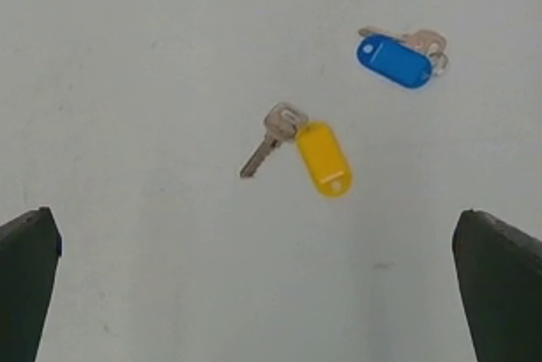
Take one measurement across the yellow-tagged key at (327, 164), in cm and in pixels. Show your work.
Physical span ≈ 4.7 cm
Endpoints: (307, 124), (342, 194)
Apparent span = √((342 − 307)² + (194 − 124)²) = 78 px
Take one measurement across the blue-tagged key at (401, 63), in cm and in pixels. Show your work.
Physical span ≈ 4.8 cm
Endpoints: (360, 43), (429, 78)
Apparent span = √((429 − 360)² + (78 − 43)²) = 77 px
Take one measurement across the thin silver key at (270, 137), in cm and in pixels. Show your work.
Physical span ≈ 5.2 cm
Endpoints: (241, 172), (296, 108)
Apparent span = √((296 − 241)² + (172 − 108)²) = 84 px
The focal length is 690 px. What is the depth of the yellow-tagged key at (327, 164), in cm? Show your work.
Distance = focal length × physical span / apparent span = 690 × 4.7 / 78 = 41.6 cm
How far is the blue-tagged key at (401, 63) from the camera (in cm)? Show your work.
Distance = focal length × physical span / apparent span = 690 × 4.8 / 77 = 43.0 cm
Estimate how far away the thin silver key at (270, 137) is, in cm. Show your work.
Distance = focal length × physical span / apparent span = 690 × 5.2 / 84 = 42.7 cm
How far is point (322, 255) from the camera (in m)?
0.389
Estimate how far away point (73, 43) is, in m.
0.488
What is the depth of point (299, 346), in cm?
37.5
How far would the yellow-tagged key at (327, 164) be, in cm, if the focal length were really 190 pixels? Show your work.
Distance = focal length × physical span / apparent span = 190 × 4.7 / 78 = 11.4 cm
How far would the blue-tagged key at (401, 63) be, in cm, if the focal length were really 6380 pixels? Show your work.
Distance = focal length × physical span / apparent span = 6380 × 4.8 / 77 = 397.7 cm
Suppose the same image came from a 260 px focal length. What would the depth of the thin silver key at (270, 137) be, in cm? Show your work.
Distance = focal length × physical span / apparent span = 260 × 5.2 / 84 = 16.1 cm
